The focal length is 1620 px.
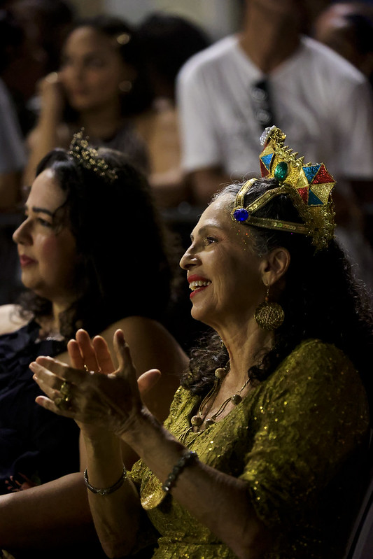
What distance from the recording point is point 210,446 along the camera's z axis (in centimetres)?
346

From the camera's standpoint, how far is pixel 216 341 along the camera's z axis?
13.6 feet

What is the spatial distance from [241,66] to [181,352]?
3.64m

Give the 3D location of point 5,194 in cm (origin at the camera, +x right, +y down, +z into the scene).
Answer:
(-99, -46, 881)

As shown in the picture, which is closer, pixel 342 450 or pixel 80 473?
pixel 342 450

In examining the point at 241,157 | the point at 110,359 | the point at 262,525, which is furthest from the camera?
the point at 241,157

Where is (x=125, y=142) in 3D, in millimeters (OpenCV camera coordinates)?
(-316, -712, 8406)

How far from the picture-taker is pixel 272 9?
27.2 ft

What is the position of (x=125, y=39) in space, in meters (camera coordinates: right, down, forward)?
(-0.33, -1.31, 8.84)

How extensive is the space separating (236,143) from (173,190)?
0.55m

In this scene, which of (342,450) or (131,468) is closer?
(342,450)

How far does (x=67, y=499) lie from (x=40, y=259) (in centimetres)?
98

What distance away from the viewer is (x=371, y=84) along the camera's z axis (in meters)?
8.55

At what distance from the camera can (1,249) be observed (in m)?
8.31

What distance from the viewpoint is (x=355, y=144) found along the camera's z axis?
8078 millimetres

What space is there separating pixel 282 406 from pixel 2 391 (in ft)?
5.92

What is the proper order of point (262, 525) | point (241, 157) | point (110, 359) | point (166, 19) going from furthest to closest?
point (166, 19)
point (241, 157)
point (110, 359)
point (262, 525)

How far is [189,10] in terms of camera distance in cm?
1228

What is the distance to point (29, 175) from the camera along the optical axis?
8.42 metres

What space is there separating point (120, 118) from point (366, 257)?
1.69 meters

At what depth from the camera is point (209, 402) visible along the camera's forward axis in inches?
153

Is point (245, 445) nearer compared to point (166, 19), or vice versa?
point (245, 445)

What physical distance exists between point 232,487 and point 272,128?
1.16m
